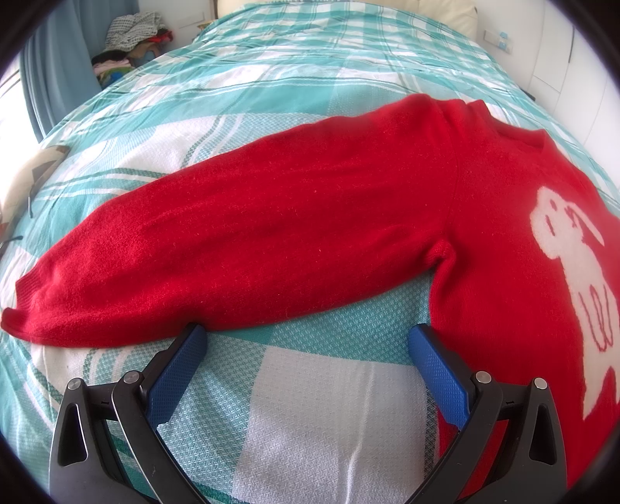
Say which is nearer to the lens: the teal-and-white plaid bedspread seen at [318, 426] or point [145, 242]. Use a full sentence. Write 'unknown' for anything that's not in the picture. Answer: Of the teal-and-white plaid bedspread seen at [318, 426] and point [145, 242], the one in front from the camera's view is the teal-and-white plaid bedspread seen at [318, 426].
Report the depth value at the red sweater seen at [484, 216]. Use a full sentence. Write 'unknown' for anything that's not in the picture. Answer: Measured from the camera, the red sweater seen at [484, 216] is 4.5 inches away.
Locate the bed with one point. Write 'unknown' for anything that's not in the picture. Answer: [310, 69]
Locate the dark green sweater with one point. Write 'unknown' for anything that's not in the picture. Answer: unknown
Give the depth of point [362, 226] relative to the camera. Use a full sentence. Answer: The camera's distance to point [362, 226] comes out to 4.4 inches.
